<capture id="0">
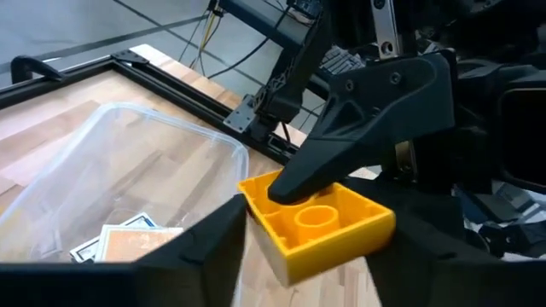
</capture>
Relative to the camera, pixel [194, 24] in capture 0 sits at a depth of 357 cm.
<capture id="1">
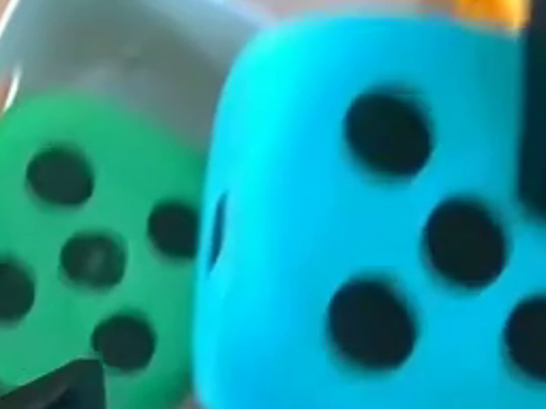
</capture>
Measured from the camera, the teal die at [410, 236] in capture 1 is 13 cm away.
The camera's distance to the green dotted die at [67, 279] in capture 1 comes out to 18 cm.
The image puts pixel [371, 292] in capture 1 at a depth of 13 cm.
